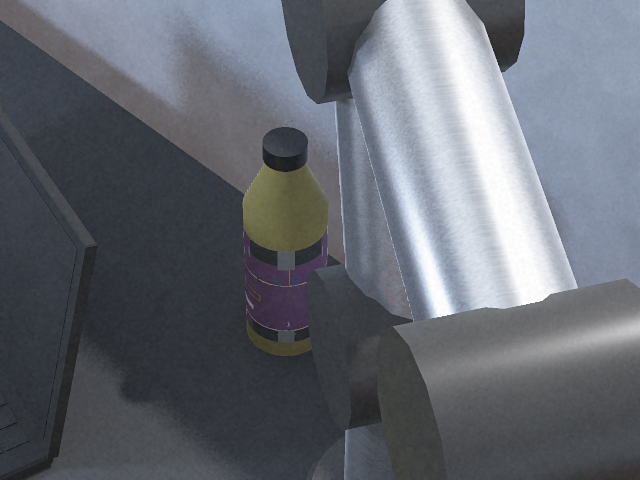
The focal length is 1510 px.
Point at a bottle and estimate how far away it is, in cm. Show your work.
Position in the image: (282, 243)
Opposite edges: (244, 241), (327, 241)
Size in the image = 327 - 244 = 83 px
Actual size ≈ 5.7 cm
Depth = focal length · actual size / size in the image = 1510 · 5.7 / 83 = 103.7 cm
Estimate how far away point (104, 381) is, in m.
1.075
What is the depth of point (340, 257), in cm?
130.7
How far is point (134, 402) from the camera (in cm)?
106.2
